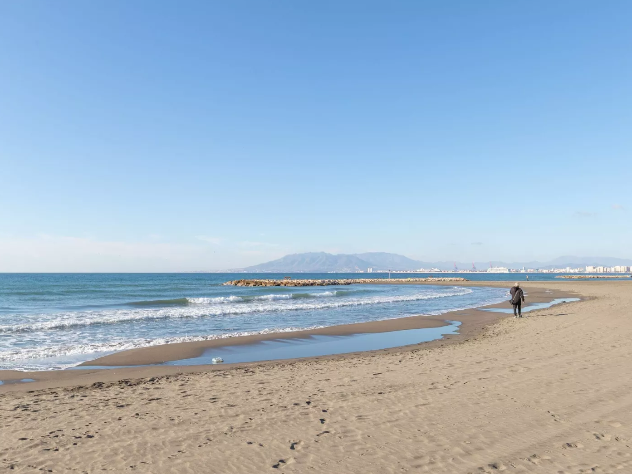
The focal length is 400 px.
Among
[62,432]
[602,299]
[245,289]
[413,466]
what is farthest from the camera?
[245,289]

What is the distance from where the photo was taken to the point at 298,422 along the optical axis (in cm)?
556

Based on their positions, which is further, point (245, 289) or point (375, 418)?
point (245, 289)

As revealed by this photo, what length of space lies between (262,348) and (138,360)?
3662 millimetres

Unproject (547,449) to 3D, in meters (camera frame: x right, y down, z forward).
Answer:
(2.61, 2.41, 4.48)

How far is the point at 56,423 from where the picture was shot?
19.0 feet

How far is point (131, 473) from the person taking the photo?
4.17 metres

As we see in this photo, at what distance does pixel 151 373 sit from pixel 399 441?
6.78 metres

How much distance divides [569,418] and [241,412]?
4.61 metres

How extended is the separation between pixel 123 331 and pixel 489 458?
15.8 m

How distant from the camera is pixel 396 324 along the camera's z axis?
1831 cm

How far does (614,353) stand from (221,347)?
10913mm

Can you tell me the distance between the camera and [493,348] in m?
11.1

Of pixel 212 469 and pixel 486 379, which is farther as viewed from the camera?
pixel 486 379

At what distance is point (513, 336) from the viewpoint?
43.7 ft

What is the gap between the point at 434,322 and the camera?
18.7 m

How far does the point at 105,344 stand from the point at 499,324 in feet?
51.1

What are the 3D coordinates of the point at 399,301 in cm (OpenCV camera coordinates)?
(677, 530, 3254)

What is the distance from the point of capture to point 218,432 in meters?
5.21

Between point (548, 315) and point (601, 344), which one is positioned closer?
point (601, 344)

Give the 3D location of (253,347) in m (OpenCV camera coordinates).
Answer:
(-2.02, 3.62, 13.07)

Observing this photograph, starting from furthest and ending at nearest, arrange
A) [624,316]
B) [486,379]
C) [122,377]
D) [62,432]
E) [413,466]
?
[624,316]
[122,377]
[486,379]
[62,432]
[413,466]

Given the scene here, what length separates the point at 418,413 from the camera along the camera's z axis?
5726 mm
